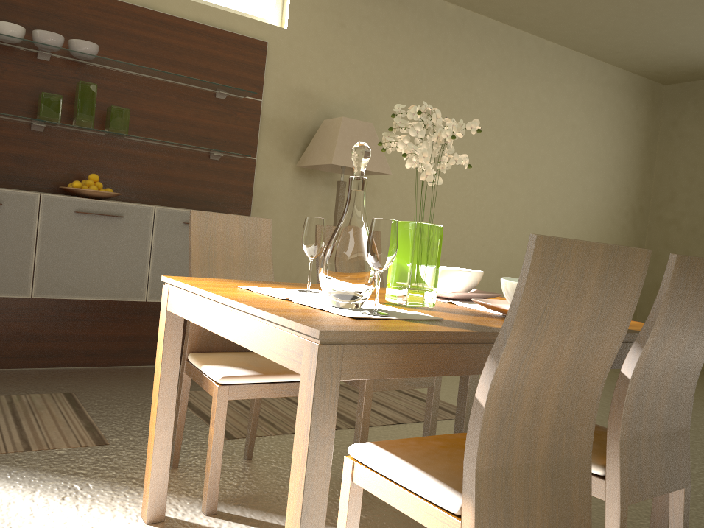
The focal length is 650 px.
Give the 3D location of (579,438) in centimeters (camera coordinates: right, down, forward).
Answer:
(50, 38, 143)

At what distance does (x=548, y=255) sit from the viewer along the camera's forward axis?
1.20 metres

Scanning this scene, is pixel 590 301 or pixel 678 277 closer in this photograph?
pixel 590 301

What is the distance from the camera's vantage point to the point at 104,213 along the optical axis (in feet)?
12.1

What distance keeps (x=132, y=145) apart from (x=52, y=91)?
534 mm

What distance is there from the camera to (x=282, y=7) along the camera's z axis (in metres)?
4.70

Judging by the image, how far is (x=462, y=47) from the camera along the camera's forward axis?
5.53m

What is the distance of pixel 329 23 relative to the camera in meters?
4.81

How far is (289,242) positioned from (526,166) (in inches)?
101

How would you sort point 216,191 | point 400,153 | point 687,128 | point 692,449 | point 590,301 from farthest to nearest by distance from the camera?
point 687,128, point 400,153, point 216,191, point 692,449, point 590,301

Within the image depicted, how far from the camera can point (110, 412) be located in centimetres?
321

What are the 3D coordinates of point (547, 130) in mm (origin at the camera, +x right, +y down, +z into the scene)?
(1861, -1269, 6202)

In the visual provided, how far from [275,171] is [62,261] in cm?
164

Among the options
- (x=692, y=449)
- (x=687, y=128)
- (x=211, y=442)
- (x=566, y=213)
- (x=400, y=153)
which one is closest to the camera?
(x=211, y=442)

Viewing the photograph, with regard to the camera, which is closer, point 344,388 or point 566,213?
point 344,388

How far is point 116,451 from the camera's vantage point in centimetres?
269

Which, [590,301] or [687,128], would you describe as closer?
[590,301]

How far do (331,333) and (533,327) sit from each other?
0.39 metres

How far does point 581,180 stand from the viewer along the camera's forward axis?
6.54m

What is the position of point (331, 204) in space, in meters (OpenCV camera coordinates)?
(-0.16, -0.45, 4.96)

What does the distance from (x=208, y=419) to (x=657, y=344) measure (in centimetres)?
228

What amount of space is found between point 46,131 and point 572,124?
4.75 m

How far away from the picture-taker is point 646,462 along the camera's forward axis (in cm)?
167
